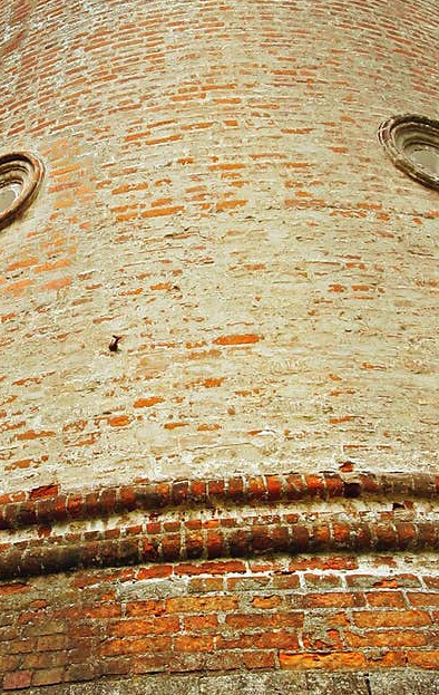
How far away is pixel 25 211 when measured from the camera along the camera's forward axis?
481 centimetres

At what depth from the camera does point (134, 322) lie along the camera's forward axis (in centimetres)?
407

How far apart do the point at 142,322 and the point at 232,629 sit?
1.53 m

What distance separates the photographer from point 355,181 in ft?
15.4

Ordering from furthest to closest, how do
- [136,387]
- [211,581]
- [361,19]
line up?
[361,19]
[136,387]
[211,581]

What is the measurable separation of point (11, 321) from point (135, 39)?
2.18 meters

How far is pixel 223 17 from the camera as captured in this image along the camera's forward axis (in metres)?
5.48

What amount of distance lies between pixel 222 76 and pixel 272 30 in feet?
2.02

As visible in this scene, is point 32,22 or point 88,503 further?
point 32,22

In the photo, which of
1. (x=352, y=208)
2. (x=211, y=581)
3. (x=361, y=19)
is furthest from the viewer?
(x=361, y=19)

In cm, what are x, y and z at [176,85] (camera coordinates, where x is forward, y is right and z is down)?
(507, -26, -151)

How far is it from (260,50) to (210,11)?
1.65 ft

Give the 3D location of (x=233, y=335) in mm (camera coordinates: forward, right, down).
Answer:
(3969, 56, -55)

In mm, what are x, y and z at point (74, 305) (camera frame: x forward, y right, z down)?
(4232, -714, -207)

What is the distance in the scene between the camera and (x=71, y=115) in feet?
17.0

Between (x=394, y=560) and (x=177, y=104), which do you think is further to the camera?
(x=177, y=104)

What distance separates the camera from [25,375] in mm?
4065

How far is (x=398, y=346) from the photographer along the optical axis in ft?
13.2

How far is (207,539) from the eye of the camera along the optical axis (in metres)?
3.31

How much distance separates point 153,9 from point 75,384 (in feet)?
9.49

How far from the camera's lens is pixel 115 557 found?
10.9 ft

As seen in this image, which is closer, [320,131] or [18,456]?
[18,456]

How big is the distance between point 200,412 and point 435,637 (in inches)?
49.3
